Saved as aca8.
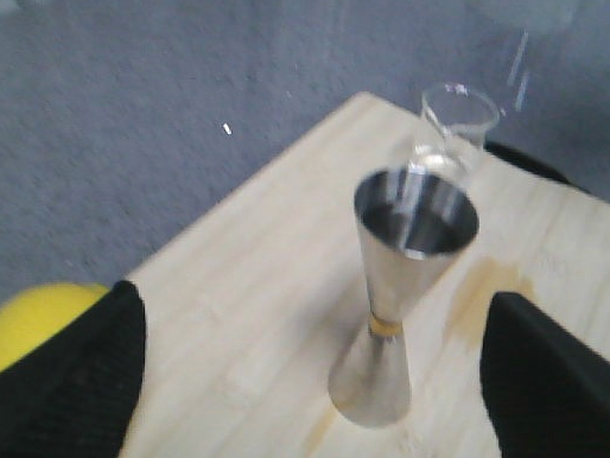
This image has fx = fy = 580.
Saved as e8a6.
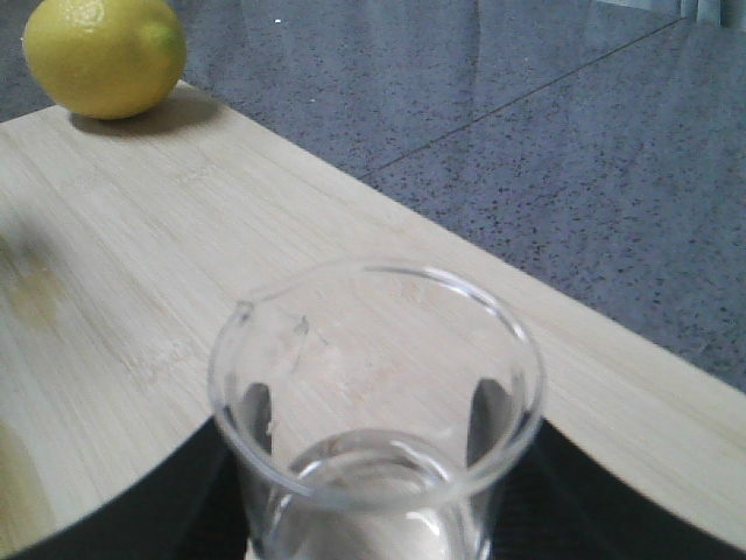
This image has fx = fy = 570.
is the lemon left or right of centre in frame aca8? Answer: Left.
